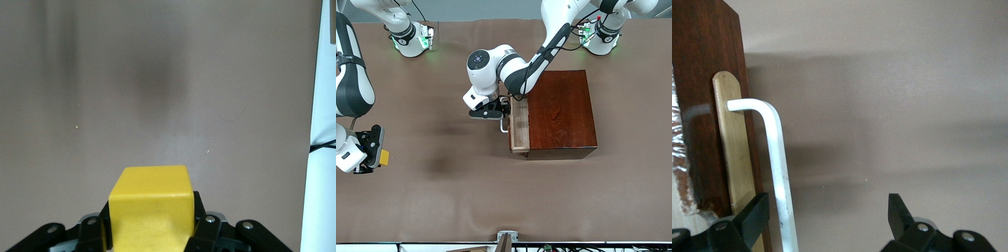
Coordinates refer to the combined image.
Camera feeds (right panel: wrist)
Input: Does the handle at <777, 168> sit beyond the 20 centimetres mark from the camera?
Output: Nope
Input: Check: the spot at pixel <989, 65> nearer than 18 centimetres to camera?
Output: Nope
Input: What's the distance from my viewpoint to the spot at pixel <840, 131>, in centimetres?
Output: It's about 28.5 centimetres away.
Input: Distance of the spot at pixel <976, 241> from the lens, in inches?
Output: The camera is 3.6 inches from the spot at pixel <976, 241>.
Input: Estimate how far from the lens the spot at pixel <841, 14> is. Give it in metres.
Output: About 0.275 metres.
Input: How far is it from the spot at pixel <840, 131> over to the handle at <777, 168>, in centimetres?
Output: They're about 16.1 centimetres apart.
